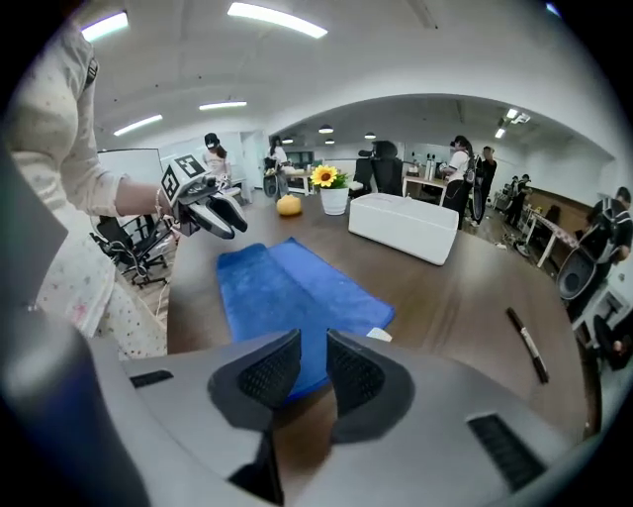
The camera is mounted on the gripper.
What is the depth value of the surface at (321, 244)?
The camera is 14.7 in from the surface at (321, 244).

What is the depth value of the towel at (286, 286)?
The camera is 9.8 in from the towel at (286, 286).

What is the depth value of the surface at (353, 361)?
The camera is 3.0 in from the surface at (353, 361).

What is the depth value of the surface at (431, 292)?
The camera is 8.5 in from the surface at (431, 292).

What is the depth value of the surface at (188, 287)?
The camera is 10.1 in from the surface at (188, 287).

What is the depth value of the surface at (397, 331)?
The camera is 6.8 in from the surface at (397, 331).

